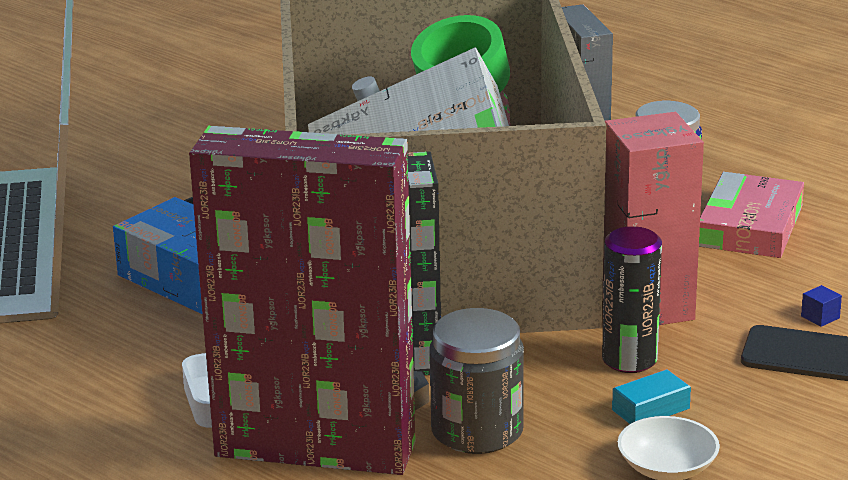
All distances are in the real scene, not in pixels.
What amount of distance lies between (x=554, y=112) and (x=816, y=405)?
1.607ft

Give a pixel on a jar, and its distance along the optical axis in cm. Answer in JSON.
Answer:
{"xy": [477, 380], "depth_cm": 175.8}

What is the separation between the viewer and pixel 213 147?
1671mm

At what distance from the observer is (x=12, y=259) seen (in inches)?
83.39

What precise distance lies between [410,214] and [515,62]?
19.15 inches

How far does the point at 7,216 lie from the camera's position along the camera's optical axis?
7.239ft

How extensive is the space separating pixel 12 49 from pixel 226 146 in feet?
3.537

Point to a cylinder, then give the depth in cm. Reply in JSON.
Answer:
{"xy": [365, 87], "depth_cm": 214.3}

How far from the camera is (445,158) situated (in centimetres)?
189.2

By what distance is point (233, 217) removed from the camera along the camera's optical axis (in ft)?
5.529

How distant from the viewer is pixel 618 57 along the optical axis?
259.9cm

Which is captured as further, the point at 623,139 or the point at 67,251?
the point at 67,251

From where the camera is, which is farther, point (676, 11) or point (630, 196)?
point (676, 11)

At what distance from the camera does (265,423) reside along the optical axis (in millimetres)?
1777

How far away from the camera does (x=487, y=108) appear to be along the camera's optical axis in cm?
200.5

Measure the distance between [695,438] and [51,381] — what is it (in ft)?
2.012

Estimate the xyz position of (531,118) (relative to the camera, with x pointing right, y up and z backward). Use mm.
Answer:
(123, 139, -2310)

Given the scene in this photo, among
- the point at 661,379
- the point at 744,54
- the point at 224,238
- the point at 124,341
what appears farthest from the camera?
the point at 744,54

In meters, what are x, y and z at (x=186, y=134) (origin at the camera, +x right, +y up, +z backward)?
(-0.285, 0.126, -2.417)
